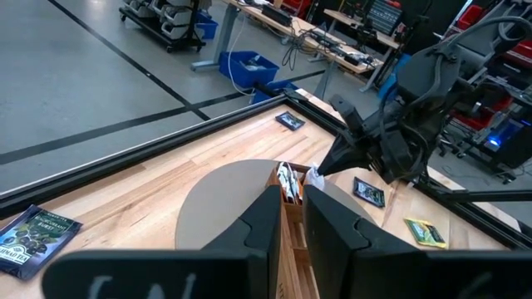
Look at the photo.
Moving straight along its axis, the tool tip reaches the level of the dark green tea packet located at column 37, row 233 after 15.8 cm.
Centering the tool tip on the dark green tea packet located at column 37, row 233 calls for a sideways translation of 27.6 cm to the left.
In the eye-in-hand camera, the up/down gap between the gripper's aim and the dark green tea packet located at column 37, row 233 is 13.8 cm down.
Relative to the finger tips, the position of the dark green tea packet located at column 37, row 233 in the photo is lower.
